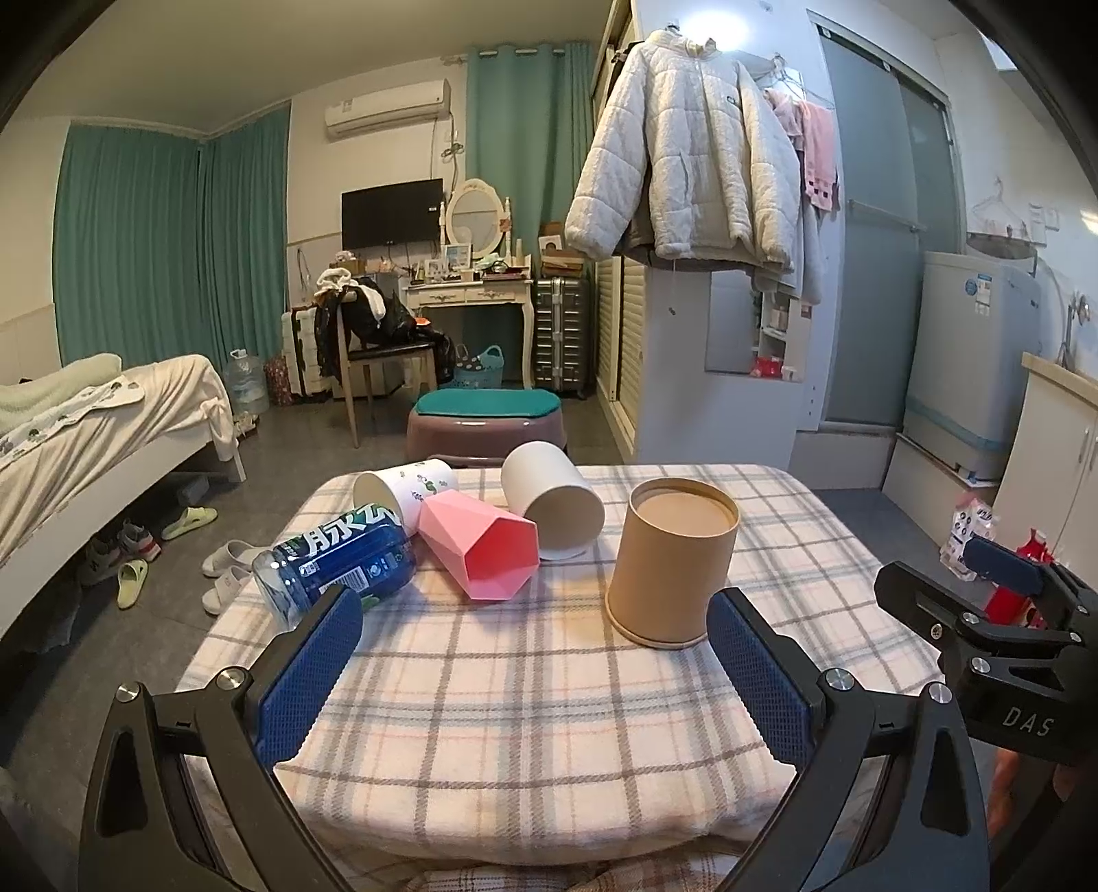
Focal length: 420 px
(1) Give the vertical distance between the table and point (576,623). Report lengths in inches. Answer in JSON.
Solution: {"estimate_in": 0.0}
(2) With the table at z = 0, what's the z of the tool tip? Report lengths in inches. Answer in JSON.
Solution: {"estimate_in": 5.2}
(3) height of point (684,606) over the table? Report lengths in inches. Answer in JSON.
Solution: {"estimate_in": 1.4}
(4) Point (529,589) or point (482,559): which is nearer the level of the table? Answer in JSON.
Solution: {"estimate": "point (529,589)"}
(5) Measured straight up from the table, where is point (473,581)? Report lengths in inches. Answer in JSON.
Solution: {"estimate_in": 1.1}
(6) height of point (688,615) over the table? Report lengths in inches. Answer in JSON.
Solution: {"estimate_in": 1.1}
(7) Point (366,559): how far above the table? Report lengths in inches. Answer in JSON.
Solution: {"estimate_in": 1.9}
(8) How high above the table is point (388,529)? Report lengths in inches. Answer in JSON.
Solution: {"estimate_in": 2.3}
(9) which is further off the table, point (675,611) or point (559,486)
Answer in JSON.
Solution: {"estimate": "point (559,486)"}
